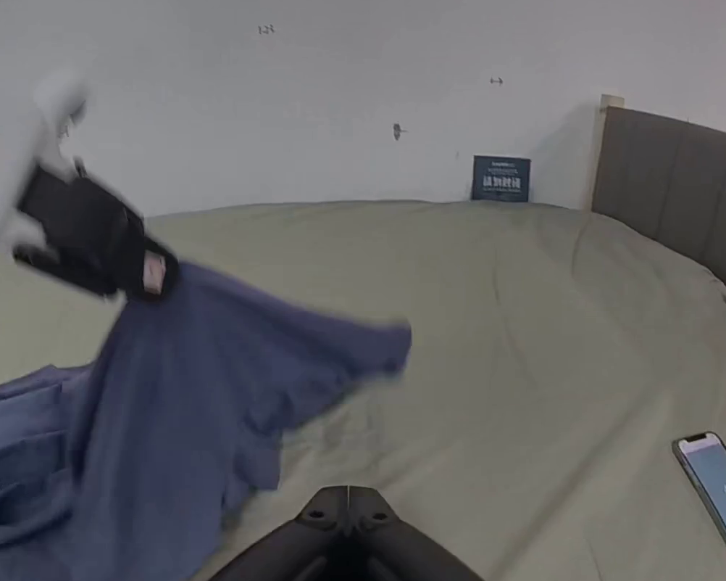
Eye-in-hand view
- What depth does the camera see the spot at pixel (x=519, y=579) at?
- 23.4 centimeters
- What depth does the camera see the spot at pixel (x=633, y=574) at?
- 22.1 centimeters
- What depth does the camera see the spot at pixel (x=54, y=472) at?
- 27.5 centimeters
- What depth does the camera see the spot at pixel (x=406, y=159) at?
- 109.2 centimeters
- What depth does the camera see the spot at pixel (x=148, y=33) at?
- 86.8 centimeters
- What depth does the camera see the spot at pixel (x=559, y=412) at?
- 37.9 centimeters
